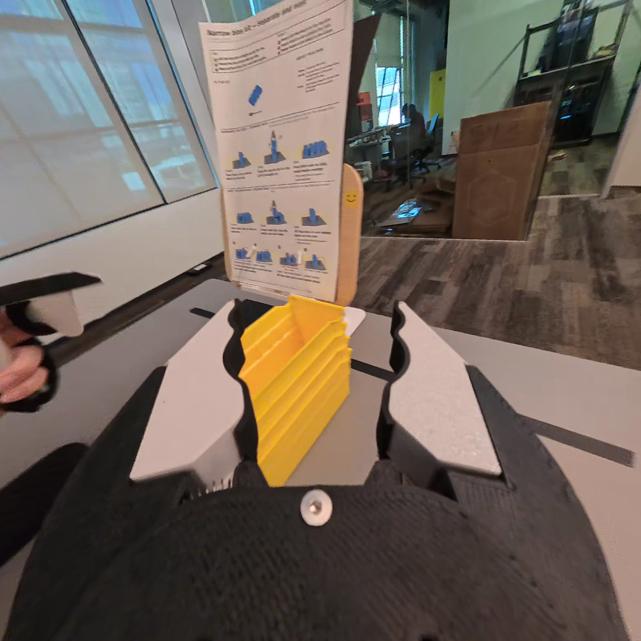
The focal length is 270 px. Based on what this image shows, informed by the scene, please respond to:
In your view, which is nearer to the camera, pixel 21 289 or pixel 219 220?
pixel 21 289

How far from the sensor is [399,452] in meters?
0.070

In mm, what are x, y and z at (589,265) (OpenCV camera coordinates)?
(1846, -379, 1844)

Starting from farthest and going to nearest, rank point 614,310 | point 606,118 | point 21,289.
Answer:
point 606,118, point 614,310, point 21,289

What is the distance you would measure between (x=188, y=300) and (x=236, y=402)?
93.1 cm

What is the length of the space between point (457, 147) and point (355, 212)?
2421 mm

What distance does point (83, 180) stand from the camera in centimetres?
236.3

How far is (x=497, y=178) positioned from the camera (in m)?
2.127

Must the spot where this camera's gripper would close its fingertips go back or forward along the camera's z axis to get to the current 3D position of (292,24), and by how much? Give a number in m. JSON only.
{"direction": "forward", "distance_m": 0.243}

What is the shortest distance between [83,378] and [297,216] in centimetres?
66.0

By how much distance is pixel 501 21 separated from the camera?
453.6 cm

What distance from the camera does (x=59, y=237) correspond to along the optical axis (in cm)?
230.7

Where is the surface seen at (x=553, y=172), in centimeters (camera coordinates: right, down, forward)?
(317.8, -201.6, 367.0)

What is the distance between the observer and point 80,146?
7.561 ft

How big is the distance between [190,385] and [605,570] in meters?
0.098

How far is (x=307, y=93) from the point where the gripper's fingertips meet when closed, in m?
0.413

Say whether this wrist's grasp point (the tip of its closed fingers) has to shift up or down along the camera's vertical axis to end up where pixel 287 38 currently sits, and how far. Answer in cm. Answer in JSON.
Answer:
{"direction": "up", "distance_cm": 41.0}

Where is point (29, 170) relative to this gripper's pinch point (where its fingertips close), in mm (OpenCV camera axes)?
(-2269, -1162, 1948)

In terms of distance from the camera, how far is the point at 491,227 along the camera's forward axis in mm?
2342

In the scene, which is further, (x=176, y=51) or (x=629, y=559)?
(x=176, y=51)

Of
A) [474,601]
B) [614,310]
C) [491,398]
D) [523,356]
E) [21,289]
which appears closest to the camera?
[474,601]

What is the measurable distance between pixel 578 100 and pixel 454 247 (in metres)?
4.236

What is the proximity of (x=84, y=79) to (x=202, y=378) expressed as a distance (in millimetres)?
3539

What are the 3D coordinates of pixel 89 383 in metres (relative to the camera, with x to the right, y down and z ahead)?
(-0.549, 0.150, 0.640)

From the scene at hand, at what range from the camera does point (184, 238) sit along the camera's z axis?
3.098 meters

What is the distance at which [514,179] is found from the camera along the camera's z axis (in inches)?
81.69

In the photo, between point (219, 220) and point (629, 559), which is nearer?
point (629, 559)
